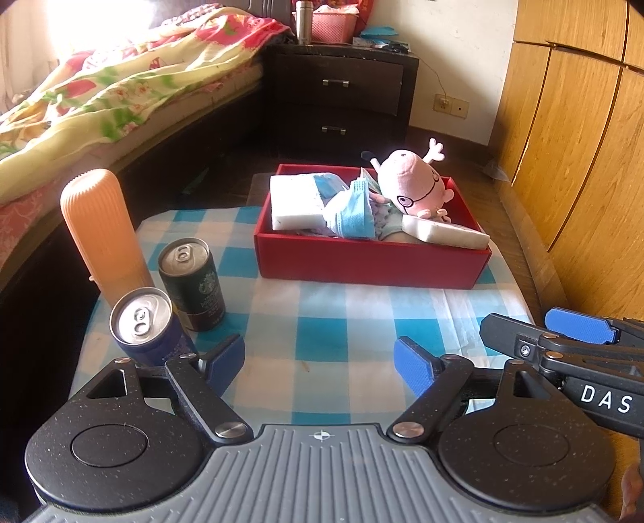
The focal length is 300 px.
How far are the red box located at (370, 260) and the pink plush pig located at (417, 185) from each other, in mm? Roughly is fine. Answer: 101mm.
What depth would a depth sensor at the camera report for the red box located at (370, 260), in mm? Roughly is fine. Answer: 343mm.
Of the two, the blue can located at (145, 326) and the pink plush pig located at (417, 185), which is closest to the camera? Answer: The blue can.
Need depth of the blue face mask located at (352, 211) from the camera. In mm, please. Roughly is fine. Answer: 301mm.
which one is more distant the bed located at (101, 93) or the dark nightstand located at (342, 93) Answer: The dark nightstand.
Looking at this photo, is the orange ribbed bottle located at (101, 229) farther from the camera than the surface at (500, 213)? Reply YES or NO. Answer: NO.
